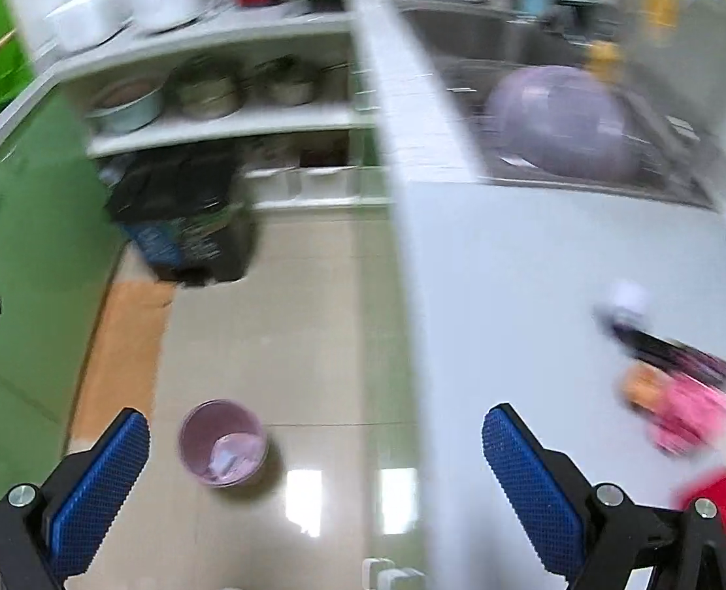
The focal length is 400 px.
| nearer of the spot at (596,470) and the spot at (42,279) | The spot at (596,470) |
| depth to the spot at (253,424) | 879 millimetres |
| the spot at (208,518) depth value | 878 millimetres |
